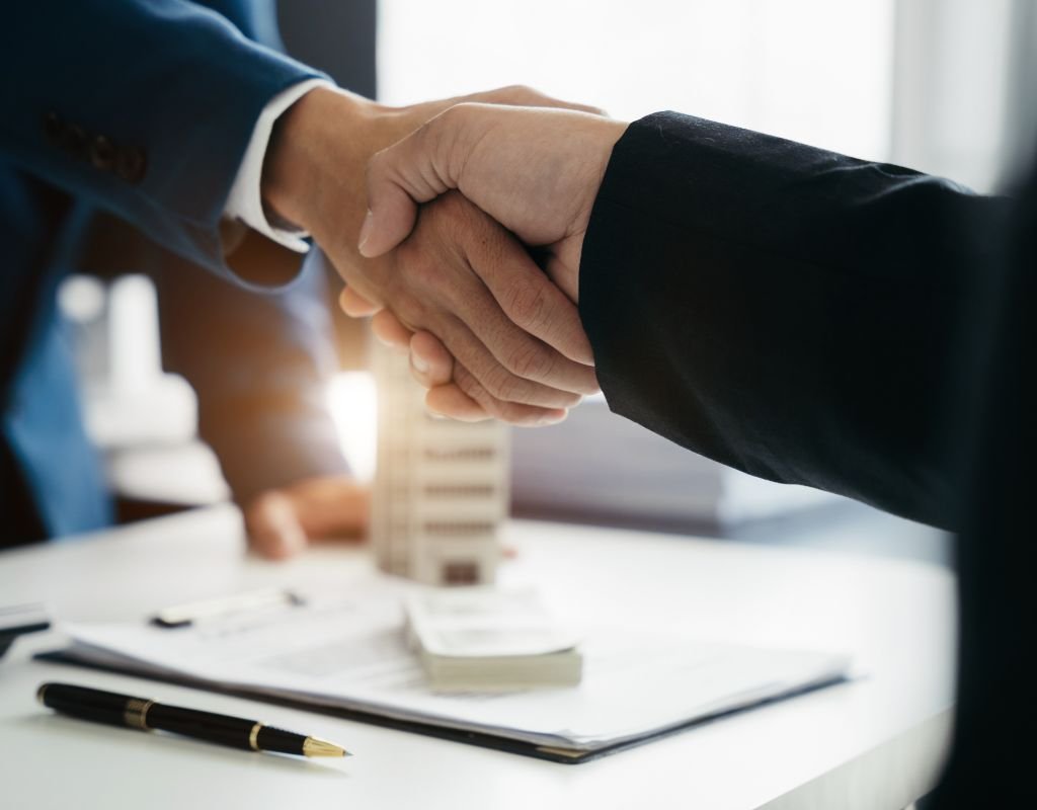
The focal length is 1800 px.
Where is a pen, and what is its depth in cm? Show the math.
Pixel: (179, 721)
Endpoints: (36, 693), (350, 755)
Apparent size = sqrt((350 - 36)^2 + (755 - 693)^2) = 320 px
Actual size: about 12.8 cm
Distance from the camera = focal length * actual size / apparent size = 1800 * 12.8 / 320 = 72.0 cm
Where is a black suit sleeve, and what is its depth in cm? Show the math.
Pixel: (785, 306)
Endpoints: (602, 187), (953, 412)
Apparent size = sqrt((953 - 602)^2 + (412 - 187)^2) = 417 px
Actual size: about 16.1 cm
Distance from the camera = focal length * actual size / apparent size = 1800 * 16.1 / 417 = 69.5 cm
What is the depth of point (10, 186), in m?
1.324
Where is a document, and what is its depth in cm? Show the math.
Pixel: (399, 687)
Endpoints: (76, 644), (841, 675)
Apparent size = sqrt((841 - 76)^2 + (675 - 644)^2) = 766 px
Actual size: about 33.9 cm
Distance from the camera = focal length * actual size / apparent size = 1800 * 33.9 / 766 = 79.7 cm
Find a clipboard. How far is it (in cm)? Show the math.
Pixel: (437, 730)
Endpoints: (40, 655), (849, 680)
Apparent size = sqrt((849 - 40)^2 + (680 - 655)^2) = 809 px
Actual size: about 32.8 cm
Distance from the camera = focal length * actual size / apparent size = 1800 * 32.8 / 809 = 73.0 cm
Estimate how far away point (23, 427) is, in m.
1.313
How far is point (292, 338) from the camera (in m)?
1.390
